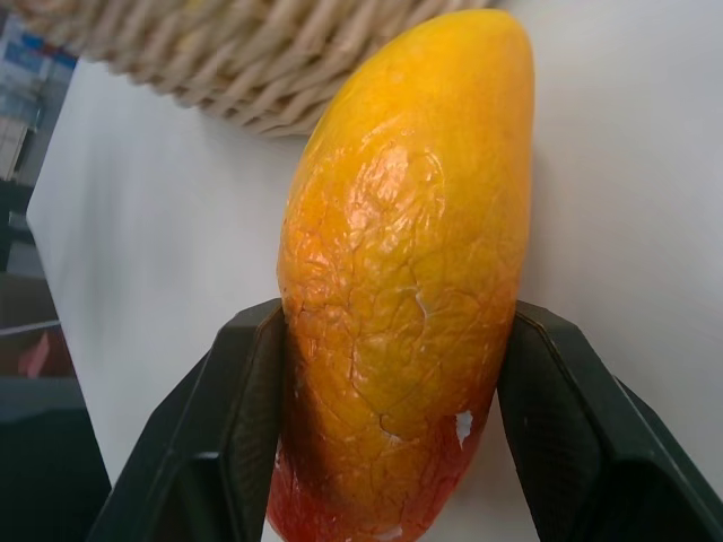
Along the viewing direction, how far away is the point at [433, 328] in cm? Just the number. 6.9
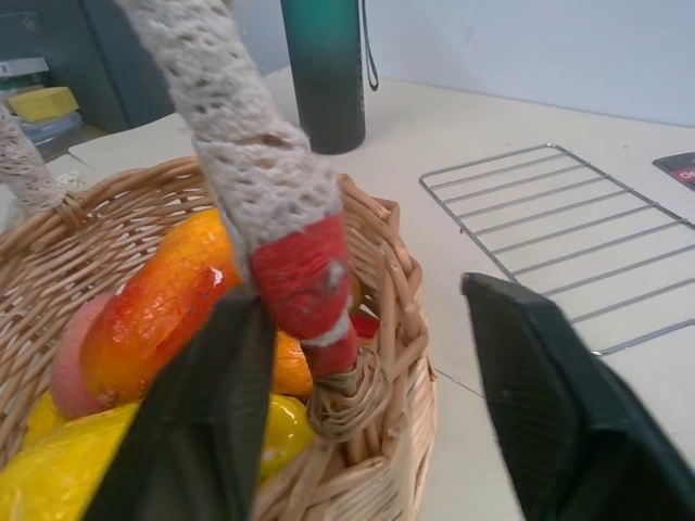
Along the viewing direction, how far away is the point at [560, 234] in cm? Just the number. 32.6
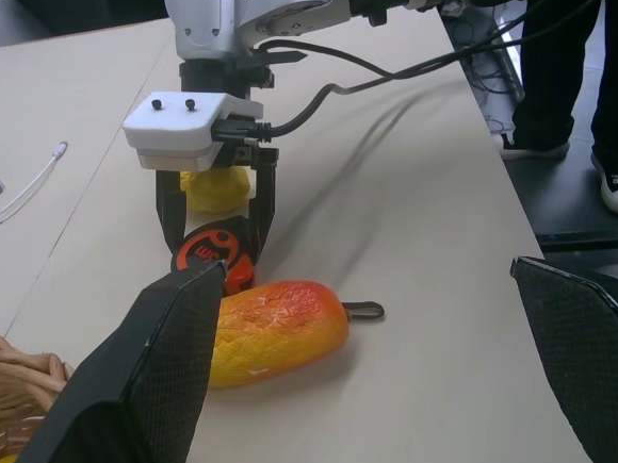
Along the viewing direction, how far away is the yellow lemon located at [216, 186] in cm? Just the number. 34.6
